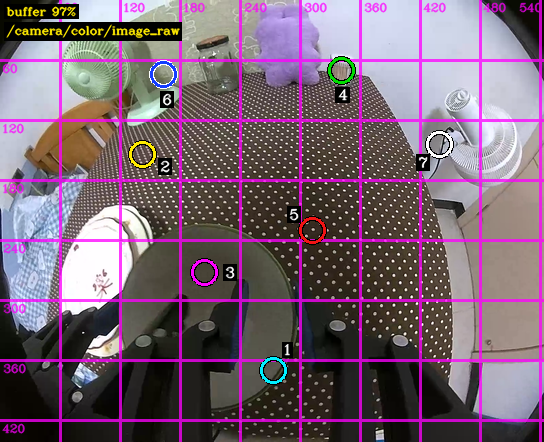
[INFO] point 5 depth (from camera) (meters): 0.240
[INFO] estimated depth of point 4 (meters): 0.337
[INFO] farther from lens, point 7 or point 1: point 7
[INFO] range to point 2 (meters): 0.343
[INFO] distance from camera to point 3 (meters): 0.133
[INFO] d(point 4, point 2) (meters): 0.458
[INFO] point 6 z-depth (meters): 0.423
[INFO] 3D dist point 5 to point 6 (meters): 0.611
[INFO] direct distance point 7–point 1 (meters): 0.914
